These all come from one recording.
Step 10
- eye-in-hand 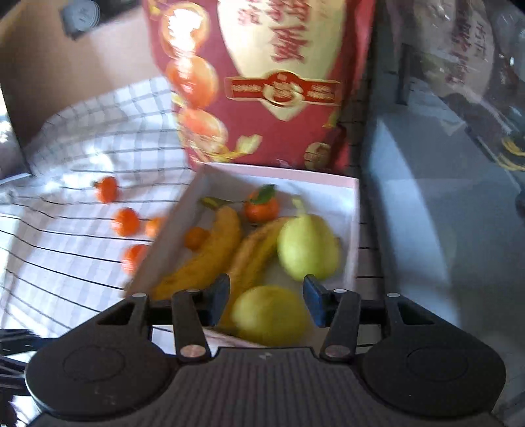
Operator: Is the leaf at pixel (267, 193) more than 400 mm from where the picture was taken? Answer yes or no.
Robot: no
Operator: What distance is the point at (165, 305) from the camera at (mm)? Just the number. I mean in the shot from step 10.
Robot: 81
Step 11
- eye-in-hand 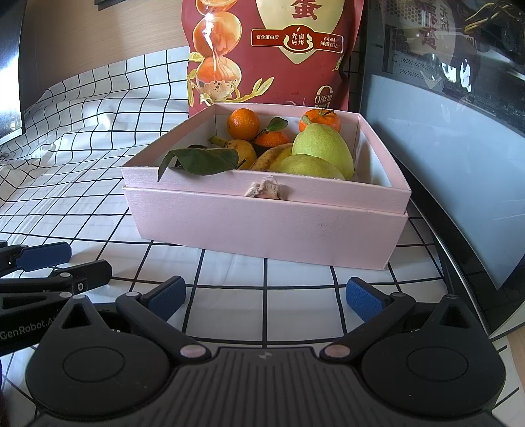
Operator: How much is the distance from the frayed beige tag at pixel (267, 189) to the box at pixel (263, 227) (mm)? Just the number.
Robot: 28
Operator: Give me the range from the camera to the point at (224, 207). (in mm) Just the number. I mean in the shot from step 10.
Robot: 293
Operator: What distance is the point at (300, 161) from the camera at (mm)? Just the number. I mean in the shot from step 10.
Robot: 281
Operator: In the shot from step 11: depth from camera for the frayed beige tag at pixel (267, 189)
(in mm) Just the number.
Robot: 143
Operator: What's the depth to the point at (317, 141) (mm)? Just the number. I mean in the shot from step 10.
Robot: 257
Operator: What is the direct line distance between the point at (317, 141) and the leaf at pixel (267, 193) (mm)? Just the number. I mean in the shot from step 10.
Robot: 83
